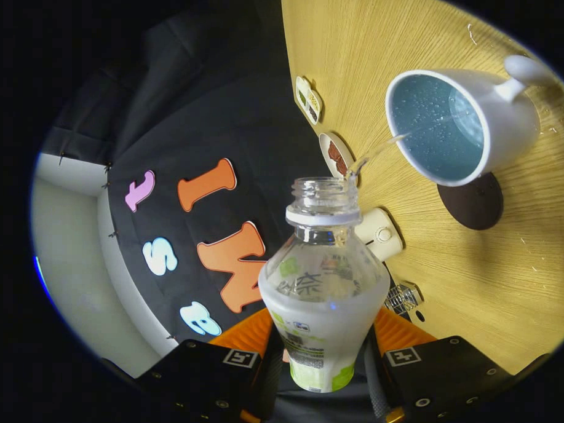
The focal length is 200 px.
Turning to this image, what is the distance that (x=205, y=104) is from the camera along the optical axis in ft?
2.742

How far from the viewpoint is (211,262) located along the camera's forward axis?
2.473 feet

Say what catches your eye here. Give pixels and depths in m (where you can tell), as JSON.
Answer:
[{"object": "thin clear stream", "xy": [376, 152]}, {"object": "bottle", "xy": [323, 284], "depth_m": 0.075}, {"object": "wooden table", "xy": [539, 265]}, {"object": "cup", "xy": [460, 125], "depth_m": 0.096}]

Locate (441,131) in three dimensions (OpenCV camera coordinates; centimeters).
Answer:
(10.9, -6.9, 10.0)

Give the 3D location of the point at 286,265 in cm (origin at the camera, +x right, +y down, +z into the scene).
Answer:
(0.1, 2.7, 8.6)

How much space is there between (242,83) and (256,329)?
108.7 centimetres

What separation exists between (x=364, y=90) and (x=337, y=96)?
0.353 ft

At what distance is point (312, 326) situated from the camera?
71 mm

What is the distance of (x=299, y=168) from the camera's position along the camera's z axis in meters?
0.715

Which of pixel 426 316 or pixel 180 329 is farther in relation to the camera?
pixel 180 329

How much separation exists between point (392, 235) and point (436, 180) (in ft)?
0.989

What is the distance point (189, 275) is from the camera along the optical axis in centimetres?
77.5

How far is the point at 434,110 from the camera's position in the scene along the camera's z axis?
9.3 centimetres

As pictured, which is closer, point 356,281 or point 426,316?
point 356,281

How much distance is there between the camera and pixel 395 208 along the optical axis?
0.345 metres

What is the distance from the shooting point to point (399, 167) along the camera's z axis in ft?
0.879

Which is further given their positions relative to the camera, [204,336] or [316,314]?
[204,336]

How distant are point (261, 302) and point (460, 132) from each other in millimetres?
800
